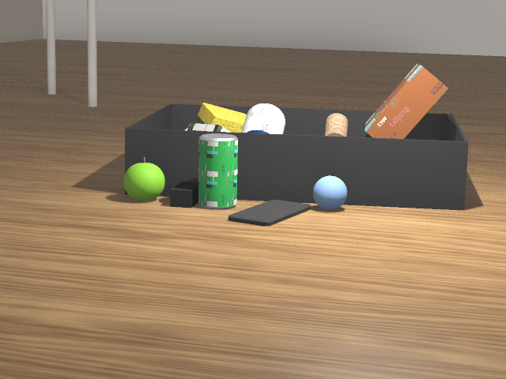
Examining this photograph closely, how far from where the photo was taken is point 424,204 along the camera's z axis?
1752mm

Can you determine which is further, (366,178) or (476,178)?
(476,178)

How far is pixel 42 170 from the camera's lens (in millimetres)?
2035

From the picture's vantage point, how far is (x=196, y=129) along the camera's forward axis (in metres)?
1.888

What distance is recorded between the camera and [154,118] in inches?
79.03

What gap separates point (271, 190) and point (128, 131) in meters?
0.275

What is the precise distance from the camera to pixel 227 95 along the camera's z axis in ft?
11.591

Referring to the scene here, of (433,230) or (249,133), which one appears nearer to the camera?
(433,230)

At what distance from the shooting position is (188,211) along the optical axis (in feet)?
5.553

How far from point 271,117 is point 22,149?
2.372 feet

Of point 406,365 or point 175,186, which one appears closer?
point 406,365

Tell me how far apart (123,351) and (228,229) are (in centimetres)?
55.3

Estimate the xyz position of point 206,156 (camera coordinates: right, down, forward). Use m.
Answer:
(-0.078, -0.055, 1.692)

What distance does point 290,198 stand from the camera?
177.9cm

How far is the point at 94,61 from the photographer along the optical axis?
3.084m

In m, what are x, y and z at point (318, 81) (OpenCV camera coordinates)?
(0.267, -0.441, 4.126)

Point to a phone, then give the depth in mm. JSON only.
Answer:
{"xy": [269, 212], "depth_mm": 1657}

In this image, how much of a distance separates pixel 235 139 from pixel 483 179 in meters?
0.604
